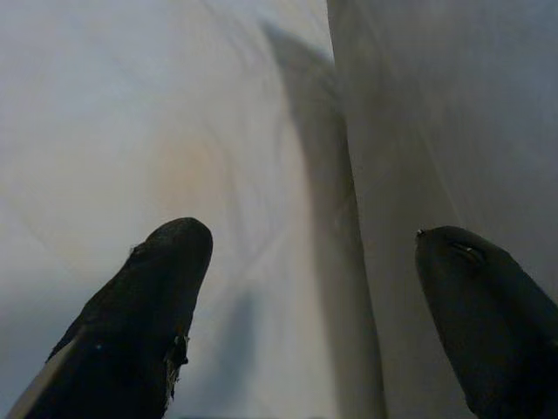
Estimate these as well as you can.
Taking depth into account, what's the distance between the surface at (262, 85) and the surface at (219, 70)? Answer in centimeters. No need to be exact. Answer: It comes to 4 cm.
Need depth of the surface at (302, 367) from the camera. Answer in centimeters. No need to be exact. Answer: Roughly 21 cm.
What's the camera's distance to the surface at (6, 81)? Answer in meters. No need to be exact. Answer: Somewhere near 0.17 m.
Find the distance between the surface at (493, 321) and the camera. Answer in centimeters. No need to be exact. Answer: I'd say 7 cm.
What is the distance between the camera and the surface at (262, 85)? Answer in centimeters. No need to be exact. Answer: 27 cm or so.
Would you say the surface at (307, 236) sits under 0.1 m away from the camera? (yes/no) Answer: No
